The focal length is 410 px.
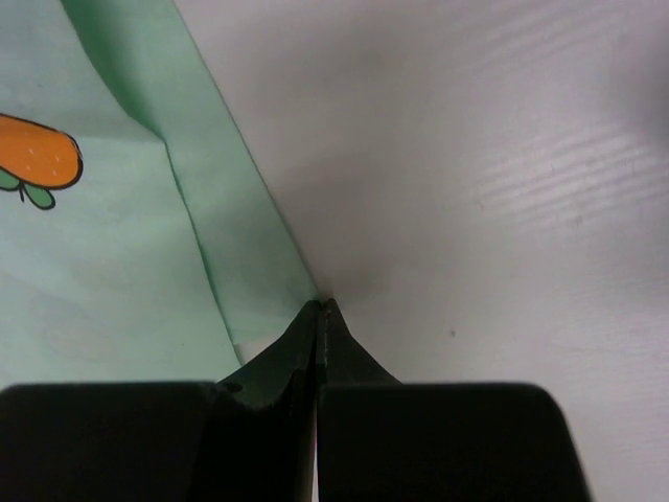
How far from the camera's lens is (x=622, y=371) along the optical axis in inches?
5.90

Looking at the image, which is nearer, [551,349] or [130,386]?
[130,386]

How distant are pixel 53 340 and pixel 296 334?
131 millimetres

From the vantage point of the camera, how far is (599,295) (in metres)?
0.133

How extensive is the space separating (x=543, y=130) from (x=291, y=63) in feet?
0.222

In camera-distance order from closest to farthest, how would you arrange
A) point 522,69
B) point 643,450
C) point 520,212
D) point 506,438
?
point 506,438 < point 522,69 < point 520,212 < point 643,450

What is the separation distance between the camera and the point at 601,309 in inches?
5.35

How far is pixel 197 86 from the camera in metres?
0.108

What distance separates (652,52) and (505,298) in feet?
0.252

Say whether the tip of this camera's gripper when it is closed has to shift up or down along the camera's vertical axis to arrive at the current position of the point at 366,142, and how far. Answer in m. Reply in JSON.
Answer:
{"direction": "up", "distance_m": 0.050}

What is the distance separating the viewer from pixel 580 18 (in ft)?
0.305

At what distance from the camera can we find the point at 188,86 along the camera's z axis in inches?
4.27

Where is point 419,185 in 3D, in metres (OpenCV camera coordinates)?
(0.024, -0.020, 0.119)

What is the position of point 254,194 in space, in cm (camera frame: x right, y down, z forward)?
(-2.5, -1.8, 12.5)

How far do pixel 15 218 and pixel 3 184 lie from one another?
0.012 m

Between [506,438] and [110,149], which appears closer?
[506,438]

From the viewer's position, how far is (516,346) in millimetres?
149

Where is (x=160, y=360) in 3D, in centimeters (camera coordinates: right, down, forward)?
(-7.4, 4.5, 17.2)

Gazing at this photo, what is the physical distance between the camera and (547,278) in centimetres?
13.2

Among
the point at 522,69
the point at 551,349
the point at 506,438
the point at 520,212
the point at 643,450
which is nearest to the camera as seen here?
the point at 506,438

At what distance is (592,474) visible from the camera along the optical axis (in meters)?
0.186

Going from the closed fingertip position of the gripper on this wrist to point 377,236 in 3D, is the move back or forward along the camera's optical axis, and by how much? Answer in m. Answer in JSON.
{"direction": "back", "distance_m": 0.019}

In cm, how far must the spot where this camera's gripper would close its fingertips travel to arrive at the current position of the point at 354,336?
1.8

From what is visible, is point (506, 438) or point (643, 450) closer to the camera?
point (506, 438)

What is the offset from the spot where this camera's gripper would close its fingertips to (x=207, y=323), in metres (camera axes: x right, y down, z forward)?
(-0.044, 0.007, 0.009)

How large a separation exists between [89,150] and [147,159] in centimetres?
1.8
